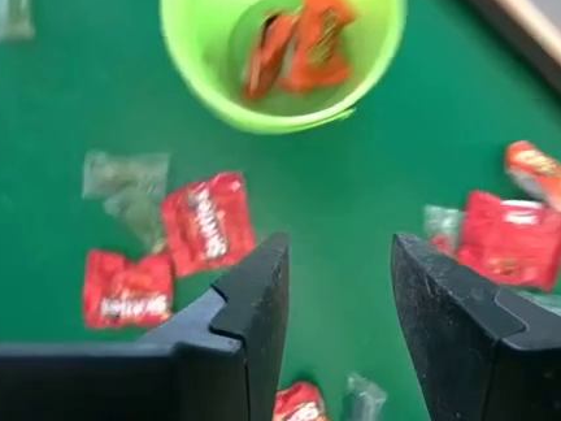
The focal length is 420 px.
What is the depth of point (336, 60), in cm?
33.9
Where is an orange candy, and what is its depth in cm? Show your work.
Location: (539, 173)
Edge pixels: (534, 195), (557, 162)
Apparent size = √((557 − 534)² + (195 − 162)²) = 40 px
Actual size ≈ 3.4 cm
Distance = focal length × actual size ÷ apparent size = 420 × 3.4 ÷ 40 = 35.7 cm
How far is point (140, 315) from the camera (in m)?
0.368
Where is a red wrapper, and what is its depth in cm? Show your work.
Location: (211, 237)
Edge pixels: (198, 182), (218, 267)
Apparent size = √((218 − 198)² + (267 − 182)²) = 87 px
Actual size ≈ 7.7 cm
Distance = focal length × actual size ÷ apparent size = 420 × 7.7 ÷ 87 = 37.2 cm
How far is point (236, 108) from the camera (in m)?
0.265
